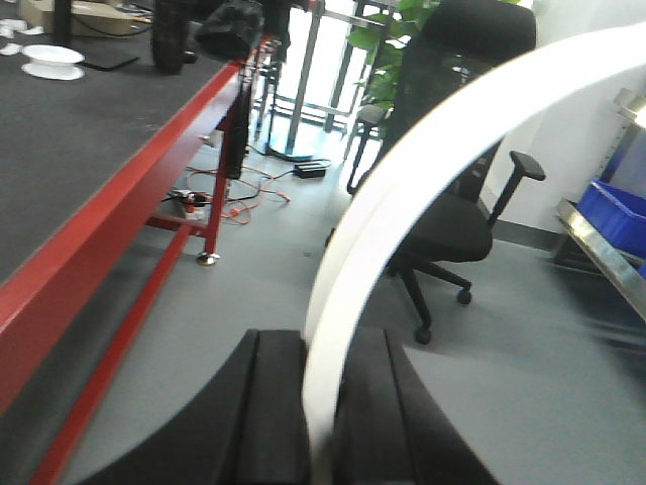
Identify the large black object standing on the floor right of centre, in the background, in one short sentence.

It is a black office chair with armrests and casters.

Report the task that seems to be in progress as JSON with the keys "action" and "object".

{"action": "holding or carrying in the gripper", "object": "long white curved strip"}

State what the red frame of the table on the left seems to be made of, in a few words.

Red-painted metal

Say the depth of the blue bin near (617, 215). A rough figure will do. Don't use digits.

Seventy-five inches.

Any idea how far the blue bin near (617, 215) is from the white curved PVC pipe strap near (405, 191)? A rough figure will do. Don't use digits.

Eighty-five inches.

